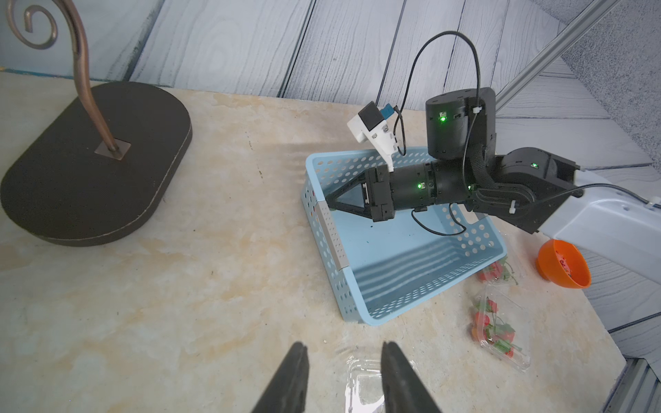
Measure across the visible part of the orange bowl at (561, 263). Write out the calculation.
Actual span ≈ 11.3 cm
Edges: (538, 255), (590, 273)
Apparent span = sqrt((590 - 538)^2 + (273 - 255)^2) = 55 px
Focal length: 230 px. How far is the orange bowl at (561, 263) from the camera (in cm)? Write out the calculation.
Distance from the camera = focal length * actual span / apparent span = 230 * 11.3 / 55 = 47.3 cm
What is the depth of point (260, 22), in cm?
33.9
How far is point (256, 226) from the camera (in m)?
0.31
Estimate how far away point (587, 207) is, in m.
0.21
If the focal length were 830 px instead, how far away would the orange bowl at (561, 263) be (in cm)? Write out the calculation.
Distance from the camera = focal length * actual span / apparent span = 830 * 11.3 / 55 = 170.5 cm
